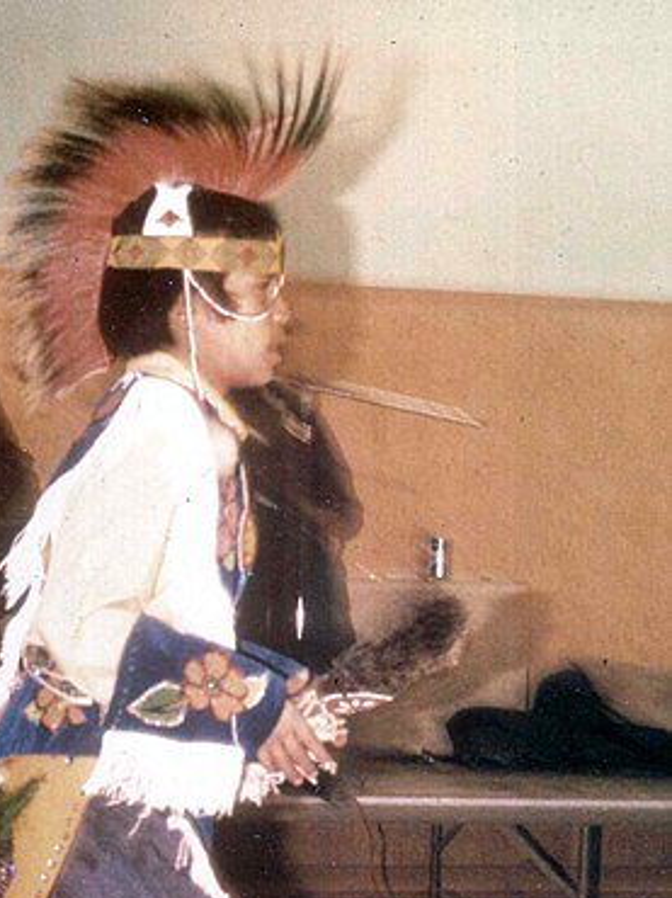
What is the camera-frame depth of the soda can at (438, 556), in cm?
605.1
